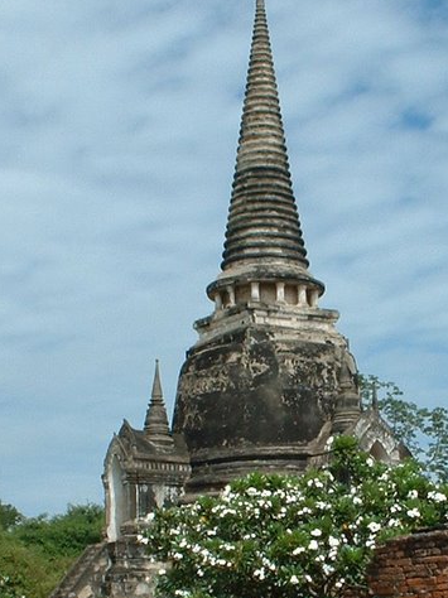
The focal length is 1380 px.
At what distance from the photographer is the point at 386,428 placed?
34682 millimetres

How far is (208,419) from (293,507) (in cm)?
1695

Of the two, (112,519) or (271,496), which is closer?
(271,496)

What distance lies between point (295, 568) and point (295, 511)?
1.11 metres

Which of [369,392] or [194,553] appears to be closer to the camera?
[194,553]

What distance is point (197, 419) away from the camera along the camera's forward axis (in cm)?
3618

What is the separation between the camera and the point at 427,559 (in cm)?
1024

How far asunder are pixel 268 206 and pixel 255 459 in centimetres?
776

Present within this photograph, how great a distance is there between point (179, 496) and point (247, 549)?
672 inches

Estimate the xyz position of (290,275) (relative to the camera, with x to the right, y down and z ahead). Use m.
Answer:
(1.79, -0.62, 37.27)

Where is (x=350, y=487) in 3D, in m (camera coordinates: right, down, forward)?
(1.84, 2.75, 20.01)

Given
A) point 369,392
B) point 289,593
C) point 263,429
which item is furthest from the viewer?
point 369,392

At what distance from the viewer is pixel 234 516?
1934cm

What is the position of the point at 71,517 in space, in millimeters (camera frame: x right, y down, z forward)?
(-7280, 10421, 65876)

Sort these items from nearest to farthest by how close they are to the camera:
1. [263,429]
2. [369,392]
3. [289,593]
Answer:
[289,593], [263,429], [369,392]

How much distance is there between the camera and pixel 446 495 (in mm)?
19034

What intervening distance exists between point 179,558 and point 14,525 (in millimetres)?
47586

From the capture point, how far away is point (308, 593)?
18.2m

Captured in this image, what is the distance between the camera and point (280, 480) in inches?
792

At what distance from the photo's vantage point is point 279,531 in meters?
18.6

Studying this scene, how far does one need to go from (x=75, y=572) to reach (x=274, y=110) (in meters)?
14.2

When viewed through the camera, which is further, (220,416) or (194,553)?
(220,416)

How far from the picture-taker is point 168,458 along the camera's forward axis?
1398 inches
